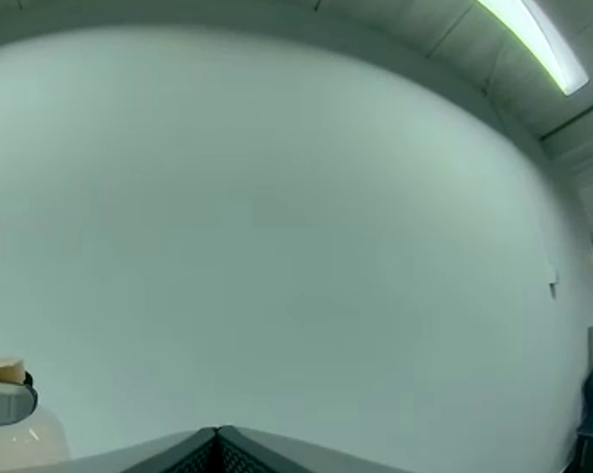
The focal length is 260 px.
pixel of the plain white wall ... (x=241, y=217)
depth at the surface at (x=53, y=255) ... 40.1 cm
the surface at (x=117, y=173) depth ... 52.7 cm
